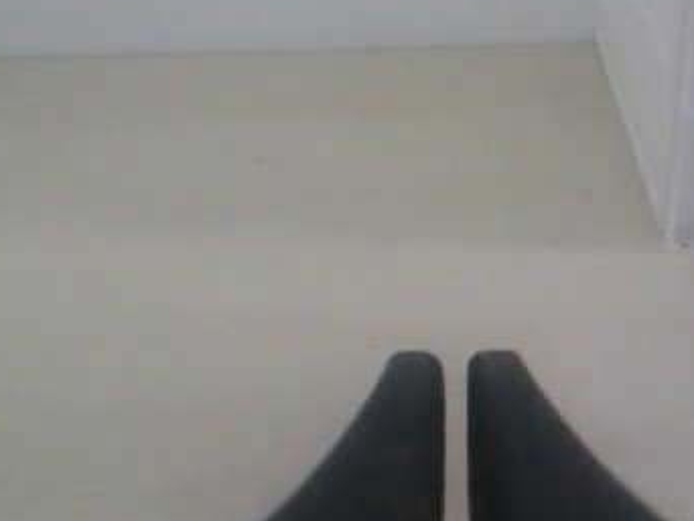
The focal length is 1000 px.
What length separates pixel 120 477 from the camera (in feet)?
1.248

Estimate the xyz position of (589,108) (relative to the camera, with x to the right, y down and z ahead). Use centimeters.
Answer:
(14.6, -9.2, 58.7)

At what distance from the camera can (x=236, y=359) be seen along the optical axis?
0.428 meters

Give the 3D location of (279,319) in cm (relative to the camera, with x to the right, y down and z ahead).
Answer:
(-2.9, 2.6, 44.7)

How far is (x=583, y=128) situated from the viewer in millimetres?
566

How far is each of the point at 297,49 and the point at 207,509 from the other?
0.402 m

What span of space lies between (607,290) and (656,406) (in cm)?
7.5

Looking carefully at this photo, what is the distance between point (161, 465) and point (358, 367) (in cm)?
8.4

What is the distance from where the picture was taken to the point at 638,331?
1.364 feet

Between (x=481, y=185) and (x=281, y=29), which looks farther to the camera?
(x=281, y=29)

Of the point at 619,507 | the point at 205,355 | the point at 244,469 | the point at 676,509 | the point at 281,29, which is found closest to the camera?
the point at 619,507

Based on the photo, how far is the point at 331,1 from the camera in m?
0.664

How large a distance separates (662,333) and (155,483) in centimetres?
20.9

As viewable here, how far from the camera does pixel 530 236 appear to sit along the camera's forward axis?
48.1 cm

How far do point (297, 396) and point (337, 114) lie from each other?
0.247 m

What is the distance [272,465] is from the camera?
37.7 cm

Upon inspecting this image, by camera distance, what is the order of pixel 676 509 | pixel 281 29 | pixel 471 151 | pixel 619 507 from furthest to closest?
pixel 281 29, pixel 471 151, pixel 676 509, pixel 619 507

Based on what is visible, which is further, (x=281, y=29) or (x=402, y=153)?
(x=281, y=29)

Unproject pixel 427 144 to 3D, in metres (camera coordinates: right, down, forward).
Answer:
(0.046, -0.066, 0.566)

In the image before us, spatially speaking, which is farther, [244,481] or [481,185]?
[481,185]

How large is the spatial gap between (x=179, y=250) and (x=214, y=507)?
0.550 feet

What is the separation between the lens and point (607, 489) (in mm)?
84

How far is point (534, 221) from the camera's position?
0.492 metres
